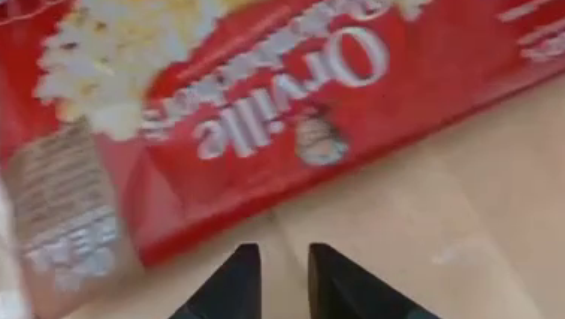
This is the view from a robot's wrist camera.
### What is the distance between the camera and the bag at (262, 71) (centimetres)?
12.8

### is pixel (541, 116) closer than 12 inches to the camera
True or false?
true

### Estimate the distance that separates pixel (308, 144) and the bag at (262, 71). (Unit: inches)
0.9

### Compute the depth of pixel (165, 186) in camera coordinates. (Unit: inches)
4.8

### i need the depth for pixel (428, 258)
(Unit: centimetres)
13.2

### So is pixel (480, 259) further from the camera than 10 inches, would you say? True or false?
false

